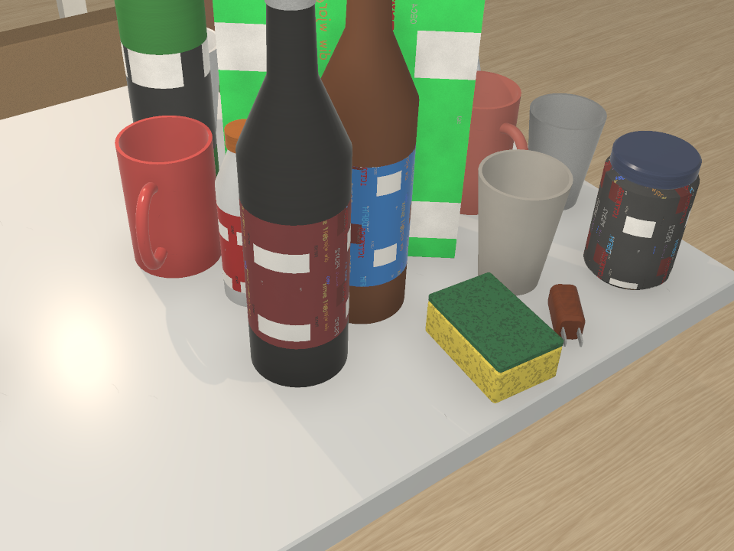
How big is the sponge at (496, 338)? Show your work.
Physical size ≈ 10.1 cm
Edges: (449, 287), (538, 383)
Size in pixels = sqrt((538 - 449)^2 + (383 - 287)^2) = 131 px
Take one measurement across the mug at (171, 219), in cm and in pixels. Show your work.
Physical size ≈ 13.7 cm
Edges: (161, 115), (177, 277)
Size in pixels = sqrt((177 - 161)^2 + (277 - 115)^2) = 163 px
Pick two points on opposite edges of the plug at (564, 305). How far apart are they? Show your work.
Physical size ≈ 4.7 cm
Edges: (560, 284), (572, 339)
Size in pixels = sqrt((572 - 560)^2 + (339 - 284)^2) = 56 px
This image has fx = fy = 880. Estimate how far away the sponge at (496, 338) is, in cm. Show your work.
Depth = focal length * physical size / size in pixels = 880 * 10.1 / 131 = 67.8 cm
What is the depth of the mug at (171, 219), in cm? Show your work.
Depth = focal length * physical size / size in pixels = 880 * 13.7 / 163 = 74.0 cm
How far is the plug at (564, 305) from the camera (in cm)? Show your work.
Depth = focal length * physical size / size in pixels = 880 * 4.7 / 56 = 73.9 cm
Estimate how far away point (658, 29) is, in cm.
342.7
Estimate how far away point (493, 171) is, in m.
0.732
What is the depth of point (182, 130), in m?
0.747
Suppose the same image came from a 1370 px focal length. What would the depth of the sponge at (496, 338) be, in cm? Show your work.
Depth = focal length * physical size / size in pixels = 1370 * 10.1 / 131 = 105.6 cm
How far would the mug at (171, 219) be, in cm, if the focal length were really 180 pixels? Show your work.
Depth = focal length * physical size / size in pixels = 180 * 13.7 / 163 = 15.1 cm
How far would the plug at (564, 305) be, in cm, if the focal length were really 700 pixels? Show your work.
Depth = focal length * physical size / size in pixels = 700 * 4.7 / 56 = 58.8 cm
